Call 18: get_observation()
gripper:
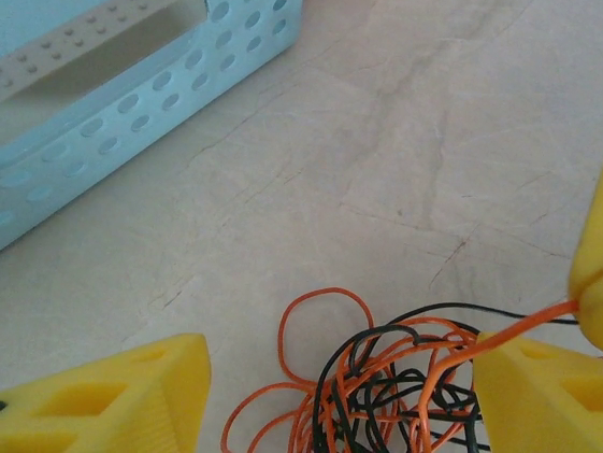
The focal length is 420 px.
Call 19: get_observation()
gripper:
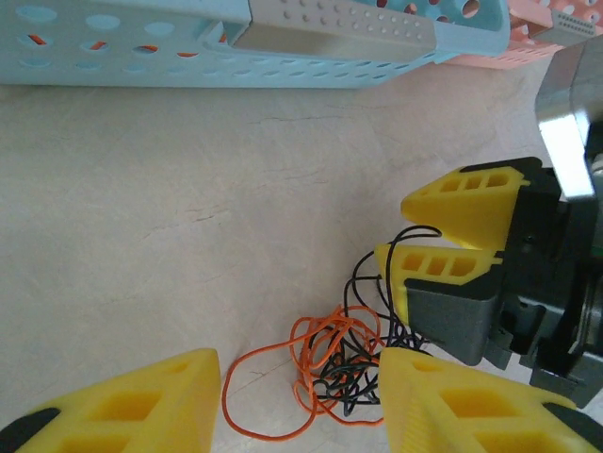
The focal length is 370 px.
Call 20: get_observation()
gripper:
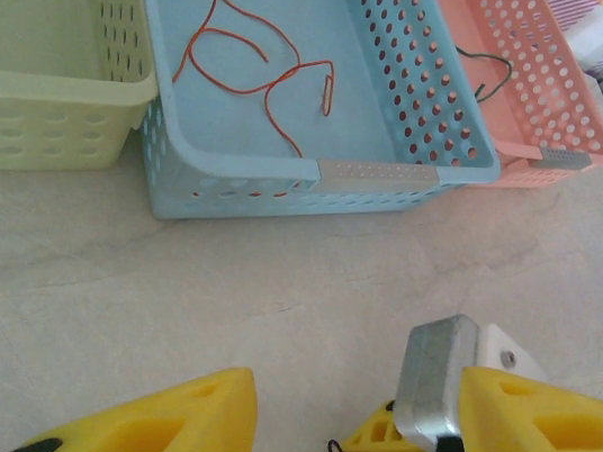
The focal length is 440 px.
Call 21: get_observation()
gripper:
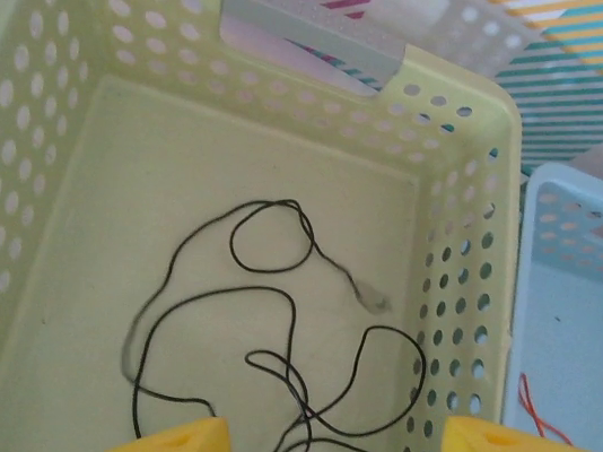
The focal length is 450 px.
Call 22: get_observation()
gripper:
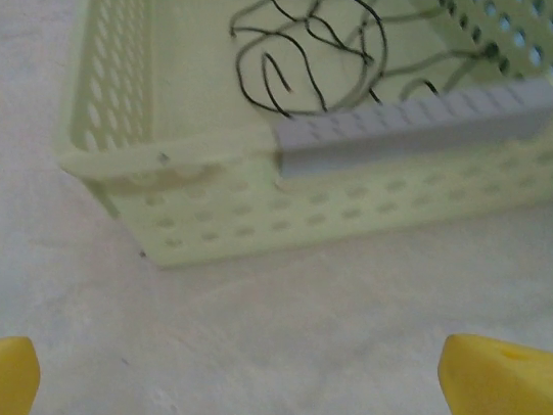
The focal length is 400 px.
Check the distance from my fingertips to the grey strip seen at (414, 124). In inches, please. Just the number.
3.0
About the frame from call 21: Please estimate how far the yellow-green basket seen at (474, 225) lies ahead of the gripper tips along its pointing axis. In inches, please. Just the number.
5.5
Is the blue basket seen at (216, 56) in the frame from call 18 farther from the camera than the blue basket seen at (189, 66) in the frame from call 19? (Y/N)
Y.
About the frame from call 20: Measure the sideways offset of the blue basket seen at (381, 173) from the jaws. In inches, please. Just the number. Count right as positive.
+0.5
